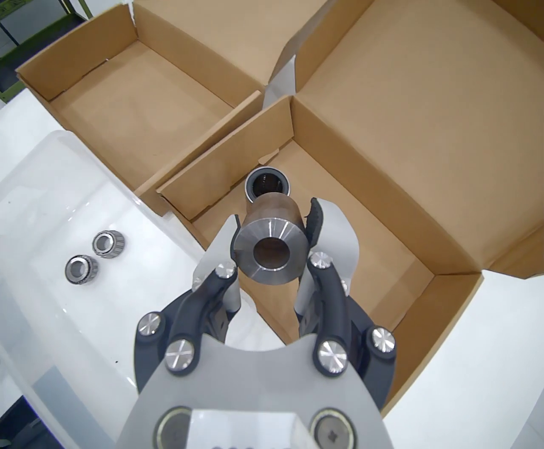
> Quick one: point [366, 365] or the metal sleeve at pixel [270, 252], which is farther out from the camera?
metal sleeve at pixel [270, 252]
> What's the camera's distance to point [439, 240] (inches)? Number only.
8.8
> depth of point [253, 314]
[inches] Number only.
9.9
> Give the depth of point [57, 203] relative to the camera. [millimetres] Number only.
255
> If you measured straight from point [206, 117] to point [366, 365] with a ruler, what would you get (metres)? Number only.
0.349
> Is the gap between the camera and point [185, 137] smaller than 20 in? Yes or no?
Yes.
